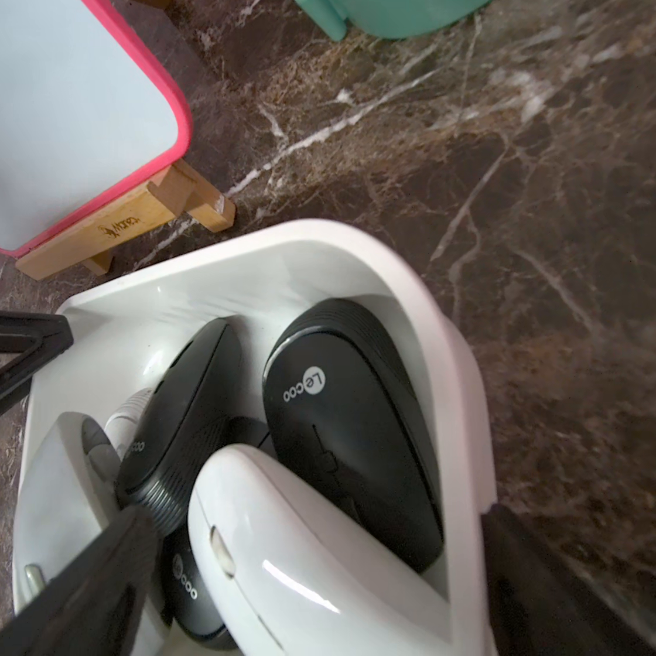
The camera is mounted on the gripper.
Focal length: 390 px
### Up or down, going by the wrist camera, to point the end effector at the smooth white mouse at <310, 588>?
down

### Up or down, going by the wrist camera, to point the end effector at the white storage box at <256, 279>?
up

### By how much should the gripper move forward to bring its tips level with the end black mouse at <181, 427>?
0.062 m

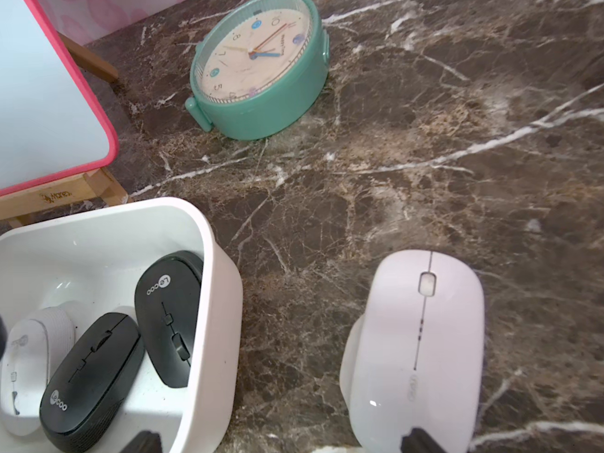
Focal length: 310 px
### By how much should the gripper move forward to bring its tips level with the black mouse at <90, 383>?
0.101 m

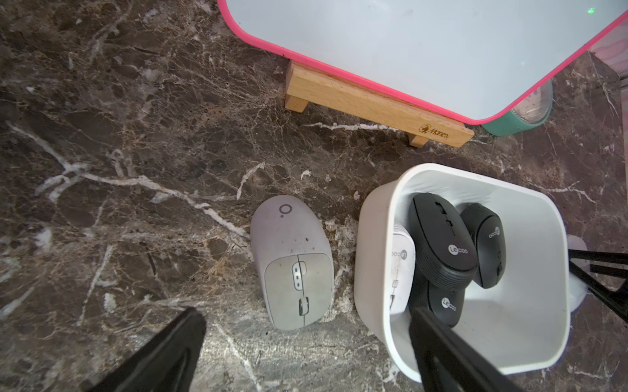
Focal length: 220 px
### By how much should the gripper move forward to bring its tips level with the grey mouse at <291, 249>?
0.072 m

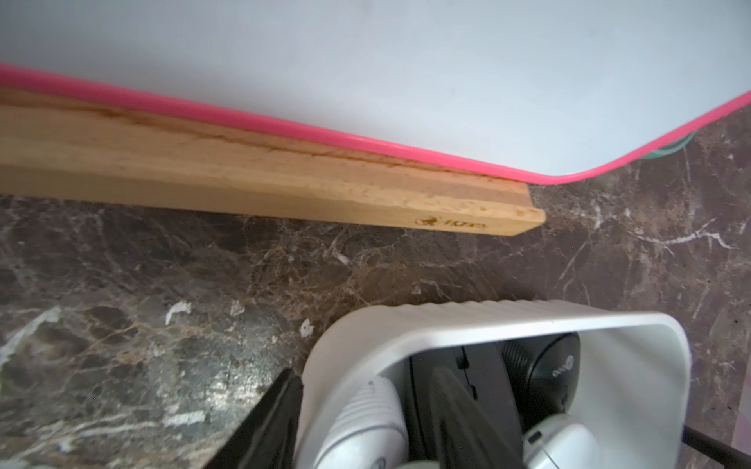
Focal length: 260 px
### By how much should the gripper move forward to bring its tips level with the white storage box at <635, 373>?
0.055 m

